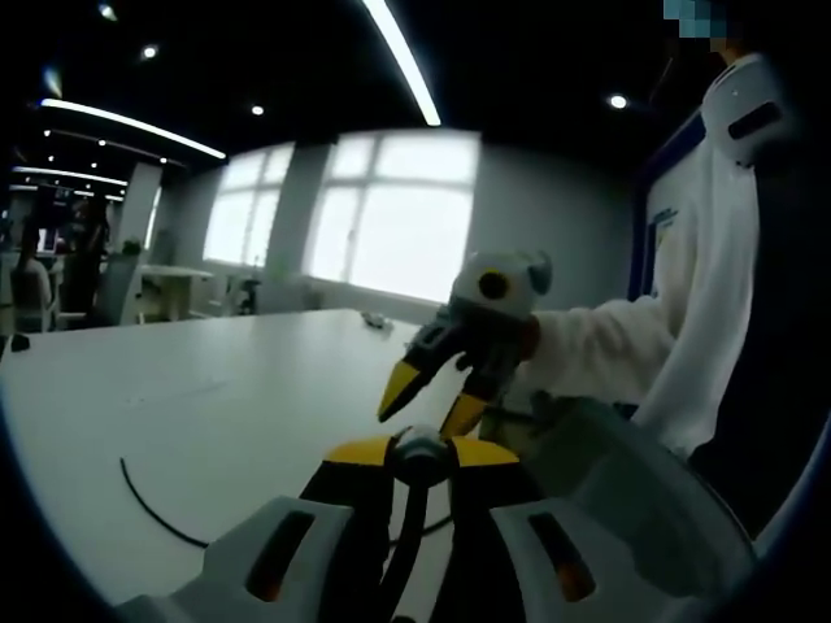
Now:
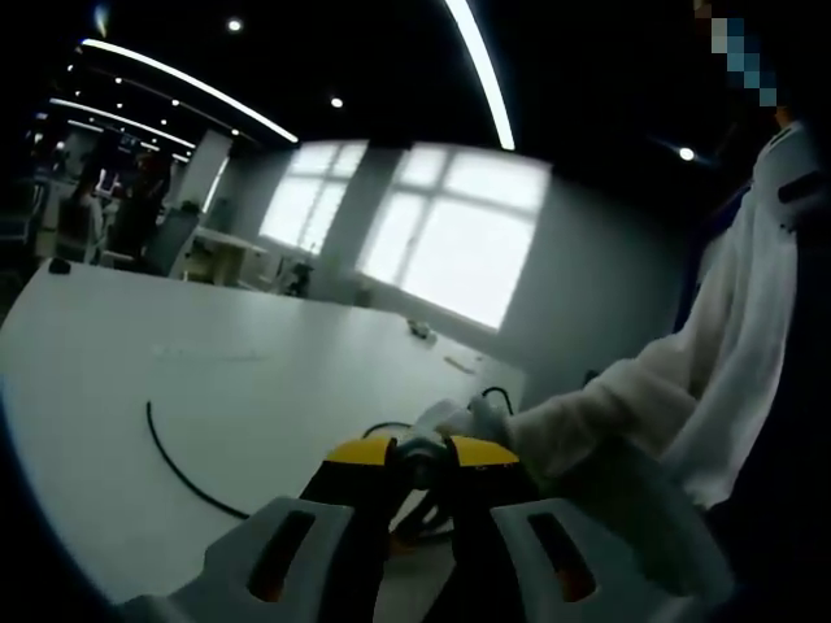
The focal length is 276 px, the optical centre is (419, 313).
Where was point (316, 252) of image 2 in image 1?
[260, 265]
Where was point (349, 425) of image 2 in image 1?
[325, 431]
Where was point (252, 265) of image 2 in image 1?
[201, 291]
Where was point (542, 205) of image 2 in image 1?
[476, 174]
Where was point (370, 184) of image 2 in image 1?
[303, 186]
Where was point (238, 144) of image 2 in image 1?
[168, 172]
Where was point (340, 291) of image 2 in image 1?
[290, 299]
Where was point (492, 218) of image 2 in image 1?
[429, 196]
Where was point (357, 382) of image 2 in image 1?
[321, 387]
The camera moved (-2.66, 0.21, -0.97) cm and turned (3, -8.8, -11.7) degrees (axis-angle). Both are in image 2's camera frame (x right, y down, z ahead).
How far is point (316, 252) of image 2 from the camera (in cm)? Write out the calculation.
Match in image 1: (260, 265)
Lens distortion: too large to triangulate
Estimated depth: about 332.5 cm
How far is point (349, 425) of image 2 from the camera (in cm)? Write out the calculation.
Match in image 1: (325, 431)
Lens distortion: too large to triangulate
Estimated depth: about 48.6 cm
